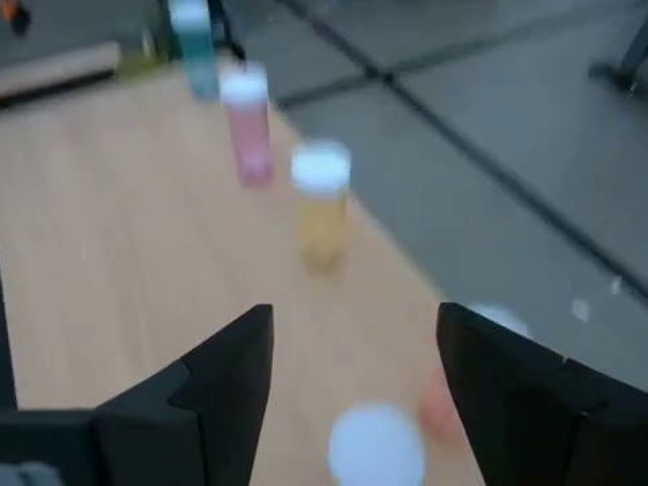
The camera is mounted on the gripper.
3D distance between the spot at [458, 438] and the spot at [34, 169] (millimetres): 296
the spot at [38, 22] depth value (millimetres): 2590
farther of the spot at [458, 438] and the spot at [574, 378]: spot at [458, 438]
deeper object, the spot at [170, 172] vs the spot at [76, 294]: spot at [170, 172]
estimated depth of the spot at [34, 169] (millimetres): 281
the spot at [402, 343] distance from viewpoint (millimetres): 205
